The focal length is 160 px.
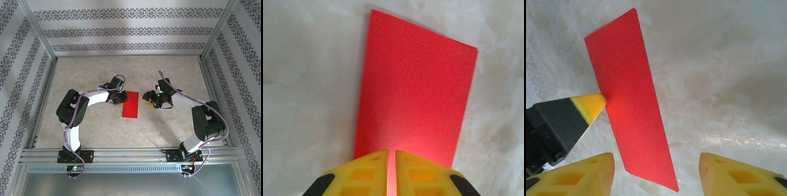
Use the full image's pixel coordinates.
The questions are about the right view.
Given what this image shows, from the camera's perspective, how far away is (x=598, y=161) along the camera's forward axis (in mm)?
78

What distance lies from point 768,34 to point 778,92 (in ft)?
0.107

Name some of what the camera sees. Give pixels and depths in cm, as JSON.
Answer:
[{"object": "paper", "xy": [631, 106], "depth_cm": 19.0}]

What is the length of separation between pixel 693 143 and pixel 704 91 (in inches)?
2.04

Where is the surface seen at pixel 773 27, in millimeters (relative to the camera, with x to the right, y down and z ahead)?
(62, -37, 85)

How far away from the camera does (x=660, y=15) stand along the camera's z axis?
127mm

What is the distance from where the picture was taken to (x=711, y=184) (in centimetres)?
7.4

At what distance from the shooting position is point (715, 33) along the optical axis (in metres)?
0.105

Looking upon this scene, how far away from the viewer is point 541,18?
0.284 metres

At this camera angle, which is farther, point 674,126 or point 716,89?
point 674,126

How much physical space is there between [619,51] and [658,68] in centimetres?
5.5

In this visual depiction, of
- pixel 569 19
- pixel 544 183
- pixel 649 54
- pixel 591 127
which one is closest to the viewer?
pixel 544 183

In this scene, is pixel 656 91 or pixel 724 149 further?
pixel 656 91

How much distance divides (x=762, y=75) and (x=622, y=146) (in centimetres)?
19.8

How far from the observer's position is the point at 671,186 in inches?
7.48

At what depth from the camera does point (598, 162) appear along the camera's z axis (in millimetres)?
77

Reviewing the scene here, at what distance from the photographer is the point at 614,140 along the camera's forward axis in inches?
9.82

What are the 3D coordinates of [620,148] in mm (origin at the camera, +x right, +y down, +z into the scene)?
(-54, 75, 244)
